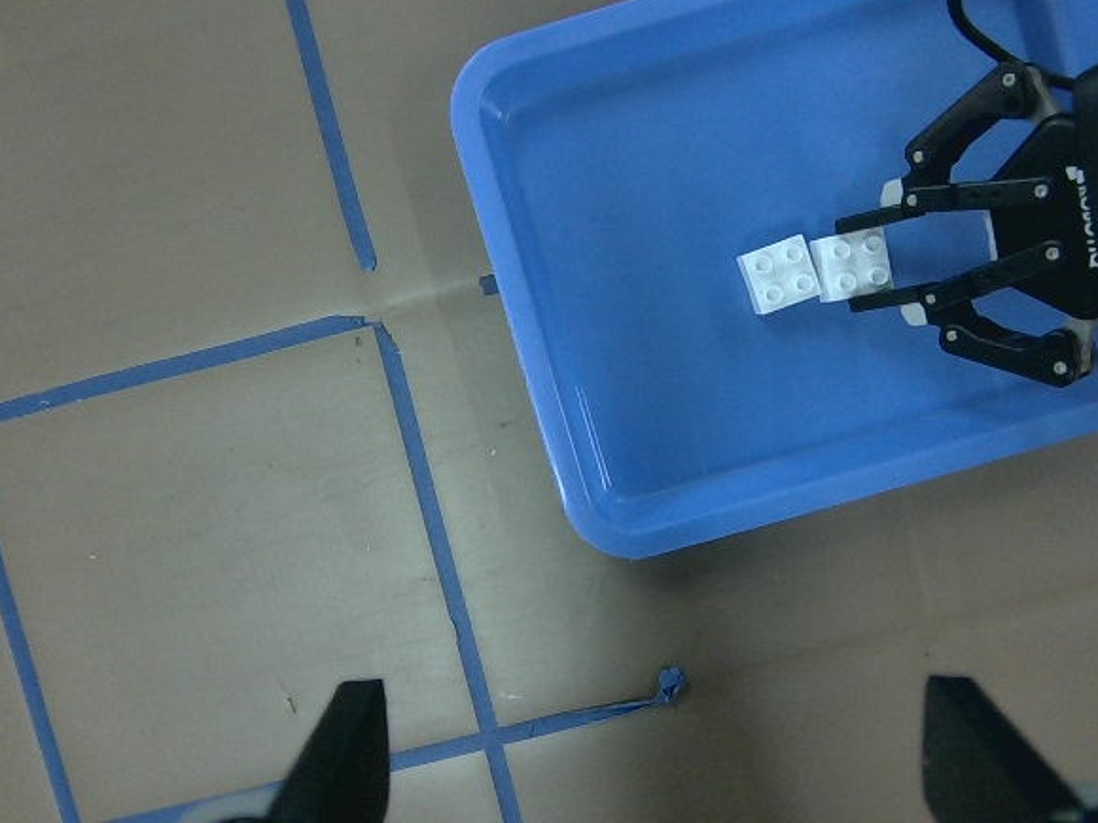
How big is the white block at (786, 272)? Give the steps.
Actual size ≈ 3.4 cm
Edges: (746, 287), (810, 264)
Size in the image = √((810 - 746)² + (287 - 264)²) = 68 px
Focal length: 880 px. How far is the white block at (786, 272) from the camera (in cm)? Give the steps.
Depth = focal length · actual size / size in the image = 880 · 3.4 / 68 = 44.0 cm
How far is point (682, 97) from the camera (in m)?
0.456
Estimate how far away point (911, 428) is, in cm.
46.1
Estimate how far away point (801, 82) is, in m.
0.455
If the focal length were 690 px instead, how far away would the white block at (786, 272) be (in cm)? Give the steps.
Depth = focal length · actual size / size in the image = 690 · 3.4 / 68 = 34.5 cm
